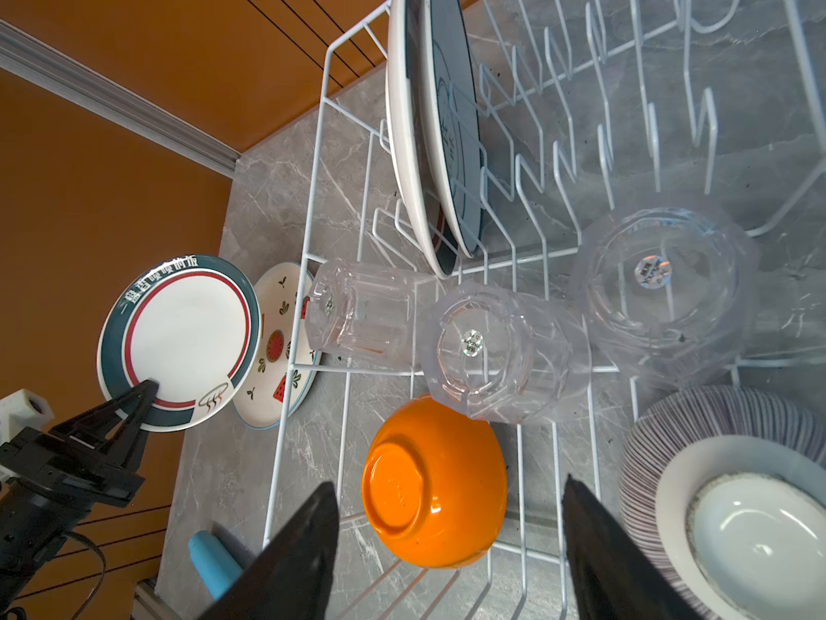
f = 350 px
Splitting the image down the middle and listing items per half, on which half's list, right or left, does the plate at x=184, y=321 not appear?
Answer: Right.
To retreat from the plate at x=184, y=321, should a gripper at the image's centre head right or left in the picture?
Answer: Right.
